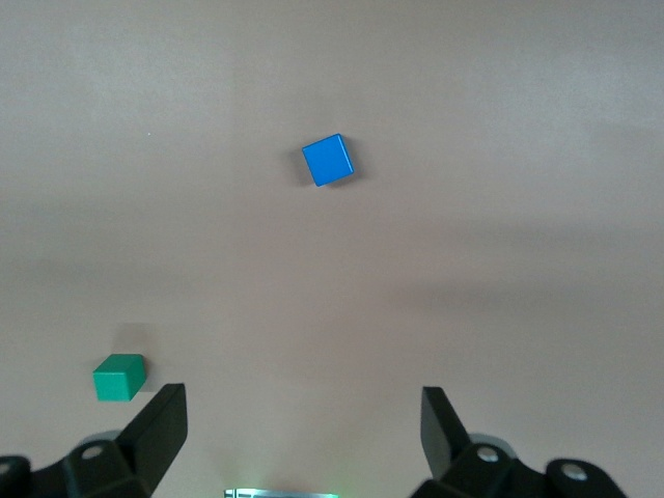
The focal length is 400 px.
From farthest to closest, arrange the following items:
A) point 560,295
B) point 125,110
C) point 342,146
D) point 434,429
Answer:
point 560,295
point 125,110
point 342,146
point 434,429

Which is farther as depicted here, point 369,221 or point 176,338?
point 176,338

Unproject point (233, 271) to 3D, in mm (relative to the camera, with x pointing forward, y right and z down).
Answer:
(571, -143, 29)

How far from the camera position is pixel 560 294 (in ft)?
1.885

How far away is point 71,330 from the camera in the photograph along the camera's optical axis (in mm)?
599

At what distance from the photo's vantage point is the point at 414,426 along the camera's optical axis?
2.101ft

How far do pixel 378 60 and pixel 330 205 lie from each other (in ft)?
0.625

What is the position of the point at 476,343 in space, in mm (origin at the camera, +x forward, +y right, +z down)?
(598, 212, 139)

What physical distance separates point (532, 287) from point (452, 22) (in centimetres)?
37.0

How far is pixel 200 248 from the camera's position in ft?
1.843

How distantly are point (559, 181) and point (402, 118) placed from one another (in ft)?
0.746

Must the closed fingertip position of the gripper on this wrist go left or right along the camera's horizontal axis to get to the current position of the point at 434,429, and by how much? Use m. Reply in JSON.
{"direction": "right", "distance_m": 0.043}

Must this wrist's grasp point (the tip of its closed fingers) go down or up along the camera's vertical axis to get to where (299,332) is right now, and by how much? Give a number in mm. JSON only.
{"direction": "down", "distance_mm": 62}

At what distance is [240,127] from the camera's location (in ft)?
1.693

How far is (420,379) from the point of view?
61.6cm

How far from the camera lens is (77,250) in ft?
1.852

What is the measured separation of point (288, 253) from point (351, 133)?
183 mm

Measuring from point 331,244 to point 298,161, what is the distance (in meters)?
0.121

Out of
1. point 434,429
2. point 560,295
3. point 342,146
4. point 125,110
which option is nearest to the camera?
point 434,429

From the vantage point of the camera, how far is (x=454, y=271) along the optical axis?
0.567 metres

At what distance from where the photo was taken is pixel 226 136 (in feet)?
1.703

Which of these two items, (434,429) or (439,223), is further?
(439,223)

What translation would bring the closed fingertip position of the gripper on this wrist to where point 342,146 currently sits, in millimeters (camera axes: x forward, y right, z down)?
(313, 21, -183)

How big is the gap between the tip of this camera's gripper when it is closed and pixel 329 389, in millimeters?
485

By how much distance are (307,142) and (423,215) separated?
0.599 ft

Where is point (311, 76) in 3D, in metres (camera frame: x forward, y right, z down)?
(0.498, -0.029, -0.217)

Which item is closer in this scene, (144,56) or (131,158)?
(144,56)
